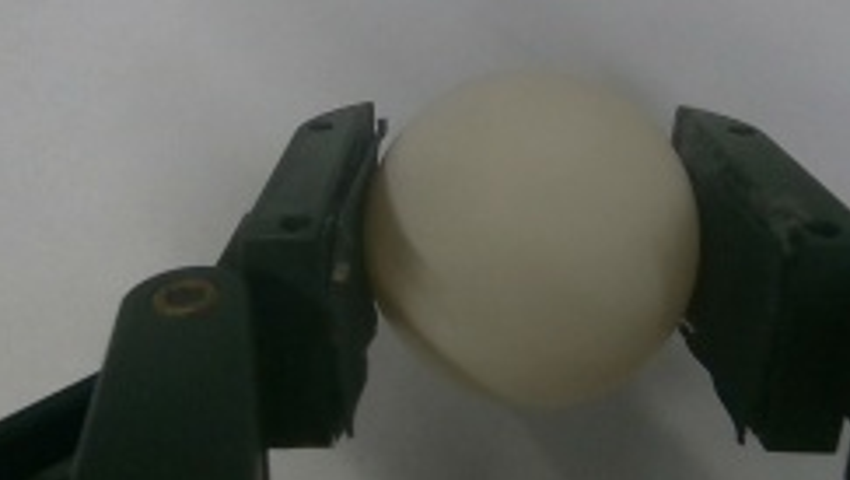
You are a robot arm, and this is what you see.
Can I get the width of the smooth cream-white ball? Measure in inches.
1.5 inches.
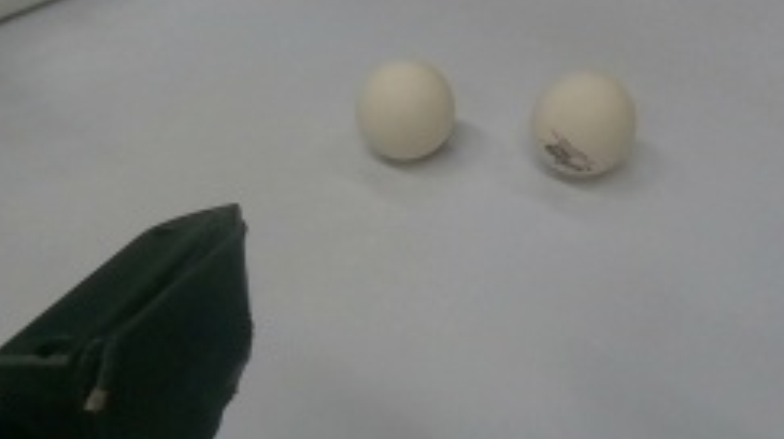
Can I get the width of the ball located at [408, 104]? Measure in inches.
1.4 inches.
